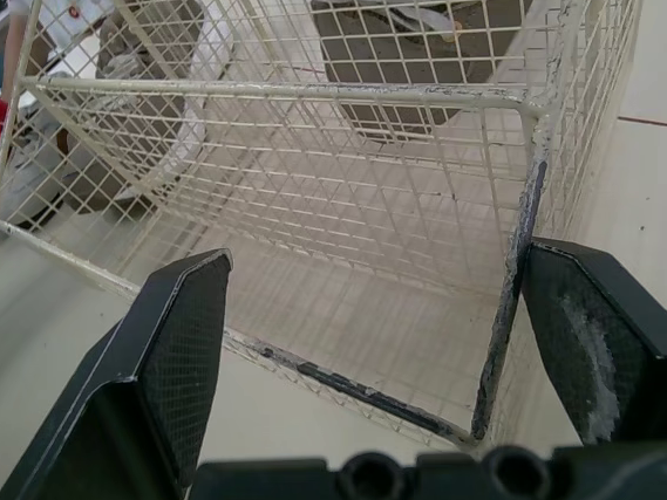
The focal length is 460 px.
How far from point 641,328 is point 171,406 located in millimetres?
68

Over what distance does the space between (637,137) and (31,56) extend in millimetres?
349

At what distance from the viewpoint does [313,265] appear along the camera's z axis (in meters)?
0.28

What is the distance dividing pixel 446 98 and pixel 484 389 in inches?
2.55

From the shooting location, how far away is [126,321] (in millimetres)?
69

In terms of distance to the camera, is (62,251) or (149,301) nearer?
(149,301)

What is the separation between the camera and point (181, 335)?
0.238 ft

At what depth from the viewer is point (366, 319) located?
0.25 metres

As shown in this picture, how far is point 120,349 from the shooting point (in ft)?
0.21

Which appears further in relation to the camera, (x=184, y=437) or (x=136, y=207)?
(x=136, y=207)

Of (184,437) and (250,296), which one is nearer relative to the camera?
(184,437)

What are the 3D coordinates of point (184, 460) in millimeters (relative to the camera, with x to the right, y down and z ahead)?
(-23, 32, 70)

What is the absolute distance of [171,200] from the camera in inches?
13.20

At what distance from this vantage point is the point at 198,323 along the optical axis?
80mm

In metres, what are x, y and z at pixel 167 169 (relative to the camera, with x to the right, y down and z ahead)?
(-0.119, -0.058, 0.325)

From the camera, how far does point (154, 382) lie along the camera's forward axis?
0.06m

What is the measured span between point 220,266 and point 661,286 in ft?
0.67

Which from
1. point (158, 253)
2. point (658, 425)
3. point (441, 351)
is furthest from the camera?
point (158, 253)

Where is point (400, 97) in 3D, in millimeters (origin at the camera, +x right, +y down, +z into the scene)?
(16, -37, 111)

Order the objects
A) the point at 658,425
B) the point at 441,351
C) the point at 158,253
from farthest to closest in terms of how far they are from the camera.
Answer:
1. the point at 158,253
2. the point at 441,351
3. the point at 658,425

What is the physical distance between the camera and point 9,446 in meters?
0.29

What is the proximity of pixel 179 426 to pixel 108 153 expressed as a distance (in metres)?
0.27

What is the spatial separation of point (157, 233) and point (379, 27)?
213 mm
